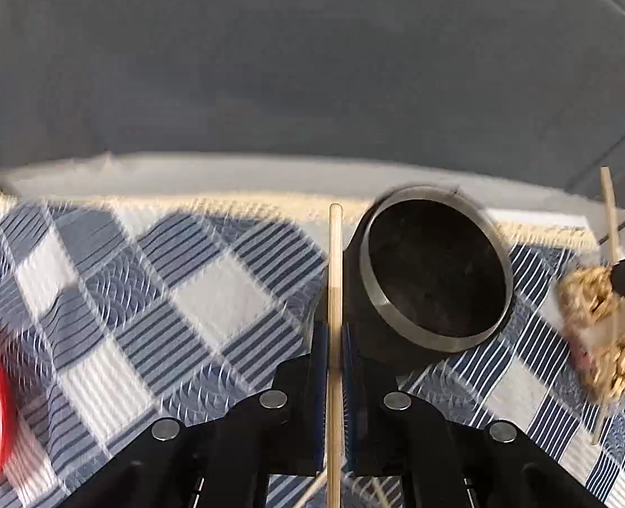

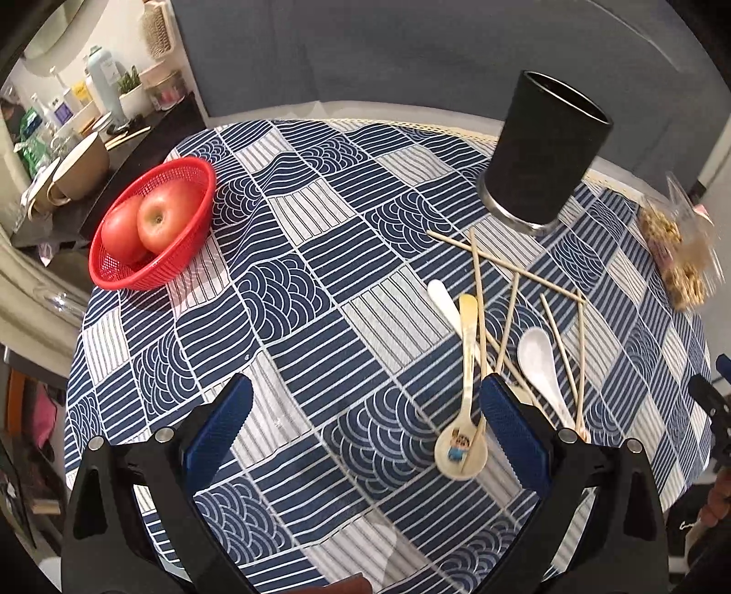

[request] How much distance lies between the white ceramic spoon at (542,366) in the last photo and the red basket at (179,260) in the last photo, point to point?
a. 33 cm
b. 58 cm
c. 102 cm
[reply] a. 33 cm
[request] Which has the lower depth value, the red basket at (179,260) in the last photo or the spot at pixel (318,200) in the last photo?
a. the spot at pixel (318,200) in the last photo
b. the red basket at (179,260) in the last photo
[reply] b. the red basket at (179,260) in the last photo
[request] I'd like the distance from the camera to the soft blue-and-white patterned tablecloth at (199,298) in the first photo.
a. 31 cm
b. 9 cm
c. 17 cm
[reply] a. 31 cm
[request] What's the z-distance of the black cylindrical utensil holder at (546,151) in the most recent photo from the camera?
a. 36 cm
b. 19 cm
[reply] b. 19 cm
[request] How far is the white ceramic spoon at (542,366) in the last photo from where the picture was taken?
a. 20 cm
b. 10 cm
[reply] a. 20 cm
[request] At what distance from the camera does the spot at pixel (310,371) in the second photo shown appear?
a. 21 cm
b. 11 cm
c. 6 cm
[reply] a. 21 cm
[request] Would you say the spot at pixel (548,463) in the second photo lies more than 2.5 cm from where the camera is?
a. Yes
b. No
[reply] a. Yes
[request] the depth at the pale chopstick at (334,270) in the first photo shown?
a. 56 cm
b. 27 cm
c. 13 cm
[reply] c. 13 cm
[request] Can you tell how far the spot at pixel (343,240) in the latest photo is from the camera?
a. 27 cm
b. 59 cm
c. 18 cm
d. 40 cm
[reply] a. 27 cm
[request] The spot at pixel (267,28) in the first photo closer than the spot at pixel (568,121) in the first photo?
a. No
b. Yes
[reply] b. Yes
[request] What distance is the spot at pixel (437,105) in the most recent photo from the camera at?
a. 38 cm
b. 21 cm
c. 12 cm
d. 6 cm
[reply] a. 38 cm
